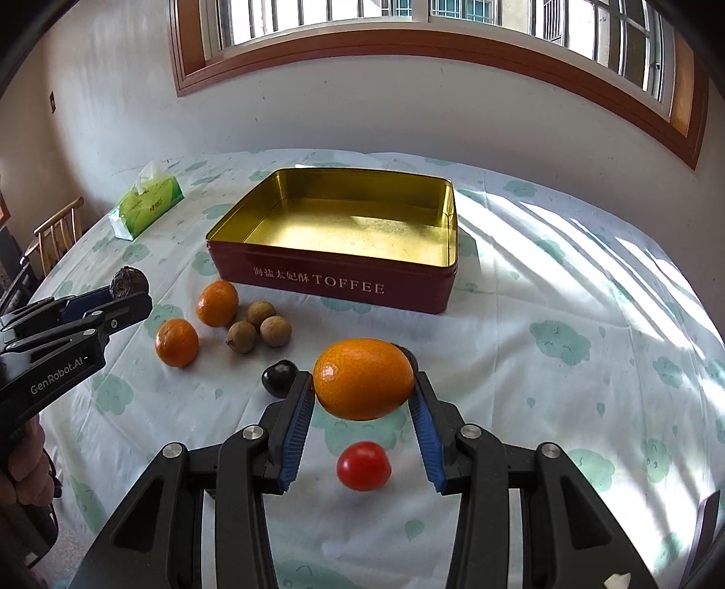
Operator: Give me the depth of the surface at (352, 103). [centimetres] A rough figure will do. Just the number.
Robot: 53
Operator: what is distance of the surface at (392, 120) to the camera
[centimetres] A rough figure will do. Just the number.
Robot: 54
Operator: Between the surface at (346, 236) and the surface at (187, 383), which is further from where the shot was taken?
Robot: surface at (346, 236)
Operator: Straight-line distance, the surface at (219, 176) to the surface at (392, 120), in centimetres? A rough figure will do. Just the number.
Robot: 40
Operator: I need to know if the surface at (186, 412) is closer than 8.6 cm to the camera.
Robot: No
